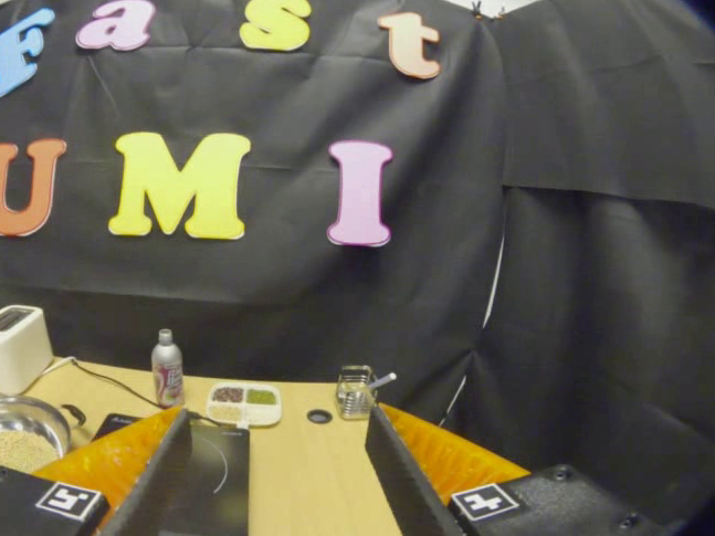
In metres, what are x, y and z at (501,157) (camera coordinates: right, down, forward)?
(0.425, -0.348, 0.918)

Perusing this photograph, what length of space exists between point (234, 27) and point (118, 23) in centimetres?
36.3

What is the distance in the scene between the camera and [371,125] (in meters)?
0.856

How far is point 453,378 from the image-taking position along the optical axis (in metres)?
0.997

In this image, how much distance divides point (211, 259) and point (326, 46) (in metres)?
0.732

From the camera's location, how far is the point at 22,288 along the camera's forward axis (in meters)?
0.667

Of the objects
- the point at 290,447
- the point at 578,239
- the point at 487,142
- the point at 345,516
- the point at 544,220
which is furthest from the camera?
the point at 487,142

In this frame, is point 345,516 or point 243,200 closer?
point 345,516

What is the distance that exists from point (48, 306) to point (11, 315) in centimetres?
18.6

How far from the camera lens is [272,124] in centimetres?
81.4

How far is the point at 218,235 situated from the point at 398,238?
0.451 metres

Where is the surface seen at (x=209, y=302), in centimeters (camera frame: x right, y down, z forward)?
(-36.8, 9.8, 83.6)

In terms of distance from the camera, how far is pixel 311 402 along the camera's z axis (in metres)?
0.724

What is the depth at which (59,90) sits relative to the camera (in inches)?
23.87

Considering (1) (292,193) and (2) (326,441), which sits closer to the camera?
(2) (326,441)

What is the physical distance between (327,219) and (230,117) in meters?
0.387

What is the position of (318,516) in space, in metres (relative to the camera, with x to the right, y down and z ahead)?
(-0.029, 0.414, 0.406)

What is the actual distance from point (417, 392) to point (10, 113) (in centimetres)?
156.4

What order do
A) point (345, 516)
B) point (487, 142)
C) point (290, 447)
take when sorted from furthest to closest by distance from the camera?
point (487, 142), point (290, 447), point (345, 516)

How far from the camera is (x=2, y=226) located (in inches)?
24.28

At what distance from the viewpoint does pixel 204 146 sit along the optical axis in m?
0.780

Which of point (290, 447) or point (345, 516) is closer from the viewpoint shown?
point (345, 516)

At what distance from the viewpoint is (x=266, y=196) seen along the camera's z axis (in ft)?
2.737
